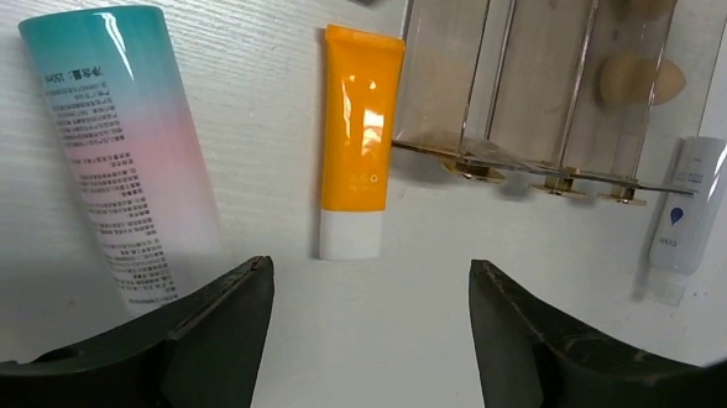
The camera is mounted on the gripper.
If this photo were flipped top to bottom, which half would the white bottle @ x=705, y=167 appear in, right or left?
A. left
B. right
B
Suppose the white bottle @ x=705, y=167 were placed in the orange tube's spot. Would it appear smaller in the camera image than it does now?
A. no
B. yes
A
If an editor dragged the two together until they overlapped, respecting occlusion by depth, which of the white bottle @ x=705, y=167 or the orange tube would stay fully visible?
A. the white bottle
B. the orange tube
B
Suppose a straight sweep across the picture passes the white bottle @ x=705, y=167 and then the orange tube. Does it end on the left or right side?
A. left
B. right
A
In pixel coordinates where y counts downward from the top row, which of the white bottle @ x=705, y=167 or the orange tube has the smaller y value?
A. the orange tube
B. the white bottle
A
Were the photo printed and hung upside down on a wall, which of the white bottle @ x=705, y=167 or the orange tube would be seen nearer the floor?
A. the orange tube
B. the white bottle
A
